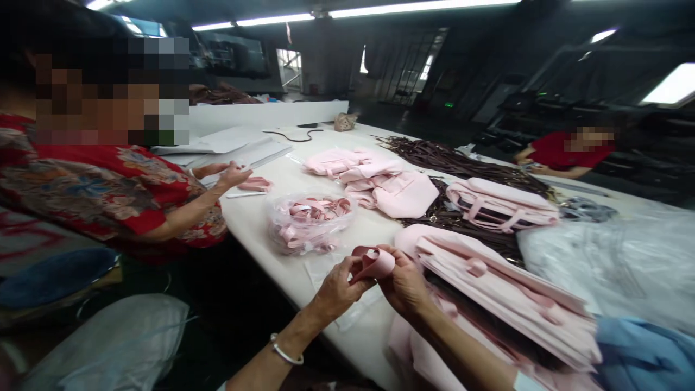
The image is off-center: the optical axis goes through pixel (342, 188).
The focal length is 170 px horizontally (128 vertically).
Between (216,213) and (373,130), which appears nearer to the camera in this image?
(216,213)

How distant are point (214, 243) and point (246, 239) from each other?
112mm

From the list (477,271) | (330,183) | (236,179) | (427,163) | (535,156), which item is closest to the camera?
(477,271)

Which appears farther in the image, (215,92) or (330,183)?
(215,92)

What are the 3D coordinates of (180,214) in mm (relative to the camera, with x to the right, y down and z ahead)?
(-435, 93, 447)

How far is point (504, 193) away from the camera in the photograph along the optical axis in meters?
0.651

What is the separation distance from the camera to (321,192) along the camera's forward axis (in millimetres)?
797

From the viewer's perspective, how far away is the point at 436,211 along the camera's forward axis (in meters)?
0.759

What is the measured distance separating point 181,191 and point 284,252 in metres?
0.379

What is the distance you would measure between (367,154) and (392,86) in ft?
25.808

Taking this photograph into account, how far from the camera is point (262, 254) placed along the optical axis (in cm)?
57.0

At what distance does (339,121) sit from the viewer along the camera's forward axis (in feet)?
5.415

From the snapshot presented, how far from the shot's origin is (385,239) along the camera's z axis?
2.031 feet

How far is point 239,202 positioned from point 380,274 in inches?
29.18

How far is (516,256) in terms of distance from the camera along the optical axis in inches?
23.74

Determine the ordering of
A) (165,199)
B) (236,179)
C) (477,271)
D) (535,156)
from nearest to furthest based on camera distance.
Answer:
(477,271) → (165,199) → (236,179) → (535,156)

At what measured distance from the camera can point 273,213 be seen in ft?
1.922

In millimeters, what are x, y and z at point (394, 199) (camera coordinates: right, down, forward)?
(232, 60, 746)

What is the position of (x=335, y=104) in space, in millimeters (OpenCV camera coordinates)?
(-80, -1193, 1768)

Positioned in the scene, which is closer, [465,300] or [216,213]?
[465,300]

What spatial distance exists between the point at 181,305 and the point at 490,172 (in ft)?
6.053

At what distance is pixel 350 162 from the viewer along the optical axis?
982 millimetres

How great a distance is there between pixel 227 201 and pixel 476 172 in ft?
4.774
